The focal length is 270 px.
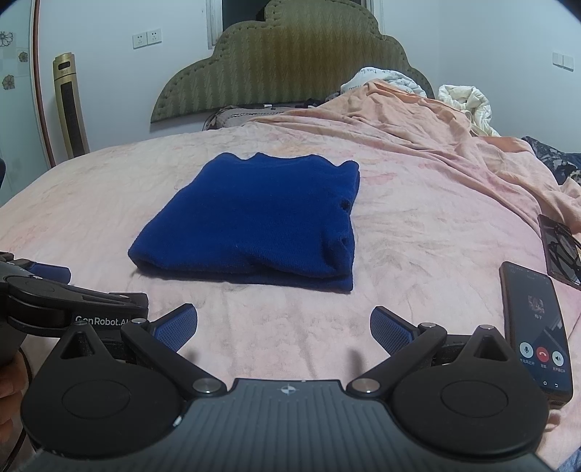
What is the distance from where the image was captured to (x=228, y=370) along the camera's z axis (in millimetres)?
159

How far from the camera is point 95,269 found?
0.790 feet

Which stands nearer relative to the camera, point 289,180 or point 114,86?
point 289,180

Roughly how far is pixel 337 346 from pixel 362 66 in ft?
6.329

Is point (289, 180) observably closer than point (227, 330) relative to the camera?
No

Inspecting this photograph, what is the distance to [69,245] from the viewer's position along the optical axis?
0.277 m

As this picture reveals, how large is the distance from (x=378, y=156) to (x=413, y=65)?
1.886 m

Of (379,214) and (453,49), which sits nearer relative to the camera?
(379,214)

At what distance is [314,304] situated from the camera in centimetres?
20.4

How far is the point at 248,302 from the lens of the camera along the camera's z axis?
20.7 centimetres

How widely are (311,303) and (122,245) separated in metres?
0.229

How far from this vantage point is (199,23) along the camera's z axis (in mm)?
1122

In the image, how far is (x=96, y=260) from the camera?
254 millimetres

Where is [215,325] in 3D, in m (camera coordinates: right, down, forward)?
(-0.053, 0.061, 0.189)

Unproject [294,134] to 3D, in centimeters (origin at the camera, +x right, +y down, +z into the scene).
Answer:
(1.9, -27.2, 63.7)

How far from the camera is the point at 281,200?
0.946 ft

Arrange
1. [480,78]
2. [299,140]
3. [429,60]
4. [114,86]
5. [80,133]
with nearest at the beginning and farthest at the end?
[299,140] < [80,133] < [114,86] < [480,78] < [429,60]

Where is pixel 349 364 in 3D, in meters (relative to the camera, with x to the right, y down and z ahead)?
(0.041, 0.079, 0.160)

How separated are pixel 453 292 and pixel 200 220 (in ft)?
0.820

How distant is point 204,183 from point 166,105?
1340mm

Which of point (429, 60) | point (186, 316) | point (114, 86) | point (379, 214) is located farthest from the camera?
point (429, 60)

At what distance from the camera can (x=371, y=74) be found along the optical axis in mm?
801

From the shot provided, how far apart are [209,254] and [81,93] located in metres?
1.660
